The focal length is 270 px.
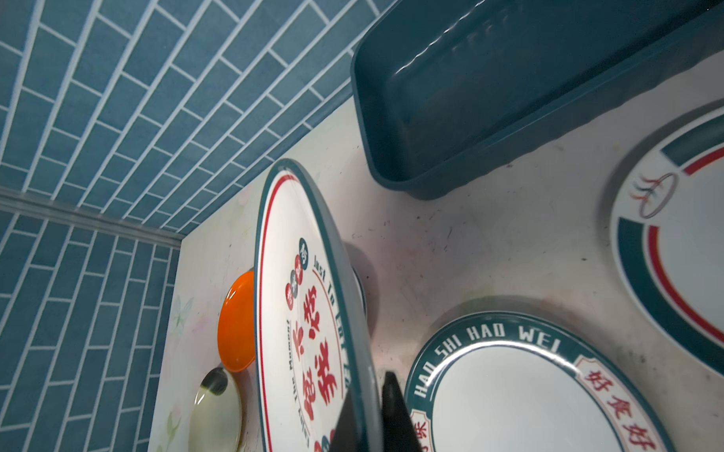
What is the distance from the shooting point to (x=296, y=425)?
0.168 metres

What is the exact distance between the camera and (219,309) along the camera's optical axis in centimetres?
54.4

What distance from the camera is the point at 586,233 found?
216mm

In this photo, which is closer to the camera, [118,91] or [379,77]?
[379,77]

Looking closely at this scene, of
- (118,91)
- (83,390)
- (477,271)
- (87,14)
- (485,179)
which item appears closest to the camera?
(477,271)

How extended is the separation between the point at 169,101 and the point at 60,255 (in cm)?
46.5

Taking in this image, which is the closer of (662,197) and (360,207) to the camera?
(662,197)

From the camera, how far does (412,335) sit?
282 mm

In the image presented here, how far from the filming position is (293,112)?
20.47 inches

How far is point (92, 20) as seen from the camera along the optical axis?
1.197 feet

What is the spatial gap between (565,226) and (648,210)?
0.169 feet

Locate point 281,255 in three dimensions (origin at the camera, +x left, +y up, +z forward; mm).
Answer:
(54, -20, 183)

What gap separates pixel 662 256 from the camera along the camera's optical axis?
0.598ft

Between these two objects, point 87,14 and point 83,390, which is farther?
point 83,390

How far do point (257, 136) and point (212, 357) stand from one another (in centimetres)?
41.4

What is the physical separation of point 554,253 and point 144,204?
33.14 inches

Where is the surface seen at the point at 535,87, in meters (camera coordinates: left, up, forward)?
(-0.178, 0.133, 0.272)

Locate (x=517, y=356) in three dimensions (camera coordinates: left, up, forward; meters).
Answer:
(-0.131, -0.103, 0.217)

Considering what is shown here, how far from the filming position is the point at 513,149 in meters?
0.243

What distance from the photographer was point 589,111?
21.7cm

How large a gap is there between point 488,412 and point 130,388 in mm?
783

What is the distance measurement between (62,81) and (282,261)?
1.678ft

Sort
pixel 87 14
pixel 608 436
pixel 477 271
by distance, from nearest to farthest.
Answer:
1. pixel 608 436
2. pixel 477 271
3. pixel 87 14
